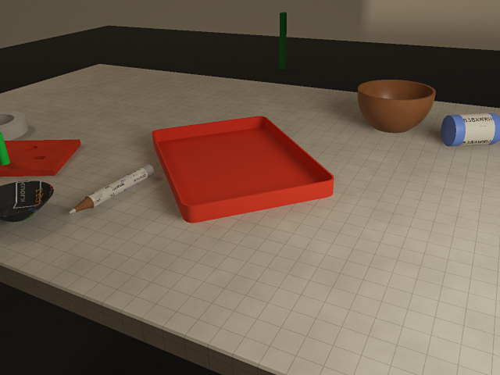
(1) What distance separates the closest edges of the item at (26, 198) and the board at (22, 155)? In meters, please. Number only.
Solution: 0.07
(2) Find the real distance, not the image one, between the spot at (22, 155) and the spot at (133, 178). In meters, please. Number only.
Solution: 0.22
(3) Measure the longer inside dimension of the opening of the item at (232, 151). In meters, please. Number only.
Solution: 0.27
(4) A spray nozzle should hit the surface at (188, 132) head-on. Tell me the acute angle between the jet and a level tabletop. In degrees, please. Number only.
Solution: 0
